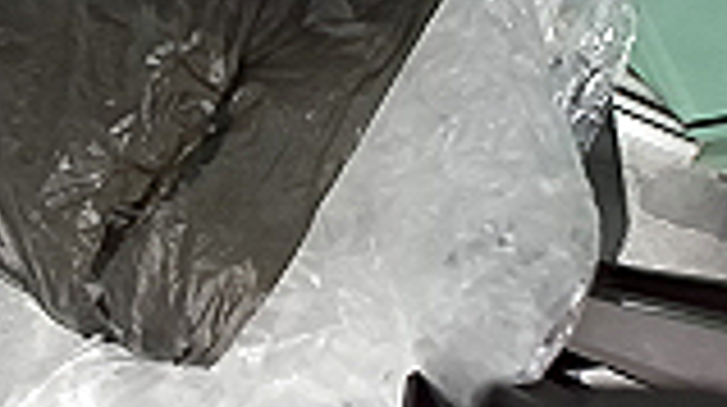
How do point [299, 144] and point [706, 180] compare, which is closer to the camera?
Point [299, 144]
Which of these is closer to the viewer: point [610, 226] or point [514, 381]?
Point [514, 381]
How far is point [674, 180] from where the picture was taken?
97.3cm
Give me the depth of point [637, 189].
95.8cm
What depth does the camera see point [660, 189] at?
96.7cm
